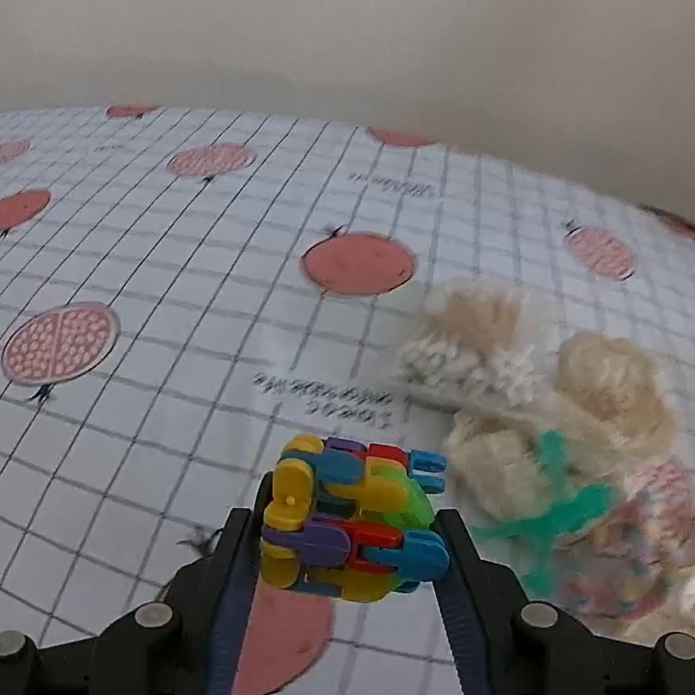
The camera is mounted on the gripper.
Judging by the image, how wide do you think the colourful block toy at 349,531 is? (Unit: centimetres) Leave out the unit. 4
